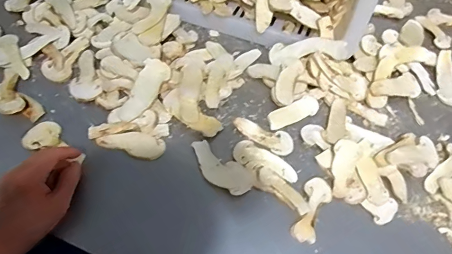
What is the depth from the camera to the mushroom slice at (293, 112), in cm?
52.0
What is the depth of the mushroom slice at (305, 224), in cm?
45.6
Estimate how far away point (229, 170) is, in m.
0.472
